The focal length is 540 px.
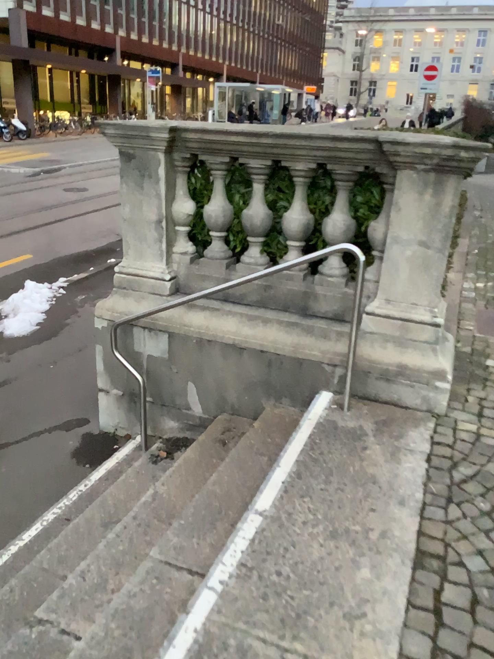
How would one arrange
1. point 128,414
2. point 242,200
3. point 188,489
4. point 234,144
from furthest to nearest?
point 128,414, point 242,200, point 234,144, point 188,489

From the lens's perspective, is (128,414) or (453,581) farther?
(128,414)

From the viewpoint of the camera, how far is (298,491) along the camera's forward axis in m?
2.32

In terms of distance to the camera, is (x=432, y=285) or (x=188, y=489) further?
(x=432, y=285)

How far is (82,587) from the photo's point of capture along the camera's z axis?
2.19m

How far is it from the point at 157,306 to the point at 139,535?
1.43 m

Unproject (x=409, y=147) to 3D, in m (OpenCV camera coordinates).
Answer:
(0.85, -0.91, 2.82)

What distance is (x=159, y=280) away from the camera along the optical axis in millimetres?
3594

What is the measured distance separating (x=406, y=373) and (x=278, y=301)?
888mm

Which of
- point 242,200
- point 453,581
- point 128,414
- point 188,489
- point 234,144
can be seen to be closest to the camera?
point 453,581

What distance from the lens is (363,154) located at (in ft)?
9.66

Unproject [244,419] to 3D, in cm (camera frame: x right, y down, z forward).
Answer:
(-1, 61, 343)

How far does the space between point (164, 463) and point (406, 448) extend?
1342mm

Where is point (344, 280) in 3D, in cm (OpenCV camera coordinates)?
(60, -25, 329)

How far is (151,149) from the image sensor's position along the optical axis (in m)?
3.35

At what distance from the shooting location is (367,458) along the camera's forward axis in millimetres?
2551

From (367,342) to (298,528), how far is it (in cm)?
131

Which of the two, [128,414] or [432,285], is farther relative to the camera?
[128,414]

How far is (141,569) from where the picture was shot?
2.12 meters

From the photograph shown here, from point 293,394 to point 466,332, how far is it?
1.52 meters

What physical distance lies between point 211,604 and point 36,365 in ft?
11.7

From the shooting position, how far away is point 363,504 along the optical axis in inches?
88.3

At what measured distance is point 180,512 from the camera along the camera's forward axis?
8.16 feet
